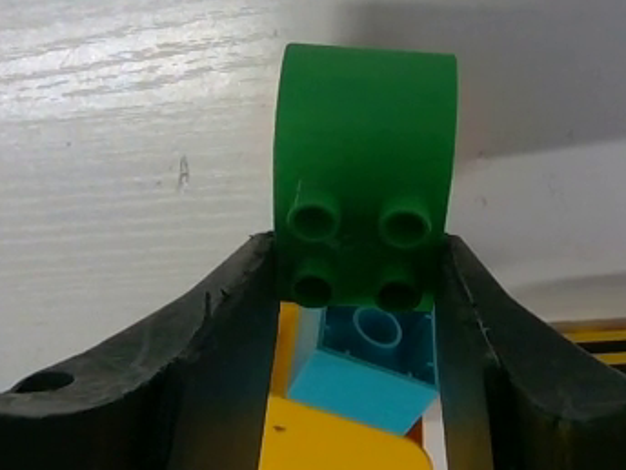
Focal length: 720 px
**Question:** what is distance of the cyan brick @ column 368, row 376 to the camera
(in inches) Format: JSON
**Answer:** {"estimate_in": 6.6}

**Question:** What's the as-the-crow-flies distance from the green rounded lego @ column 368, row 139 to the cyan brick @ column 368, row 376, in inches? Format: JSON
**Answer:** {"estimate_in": 2.5}

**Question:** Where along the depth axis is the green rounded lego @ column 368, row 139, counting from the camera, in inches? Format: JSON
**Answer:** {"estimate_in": 4.9}

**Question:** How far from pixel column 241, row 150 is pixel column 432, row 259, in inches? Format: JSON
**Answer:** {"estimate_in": 2.2}

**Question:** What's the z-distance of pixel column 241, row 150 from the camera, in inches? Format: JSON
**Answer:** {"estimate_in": 6.6}

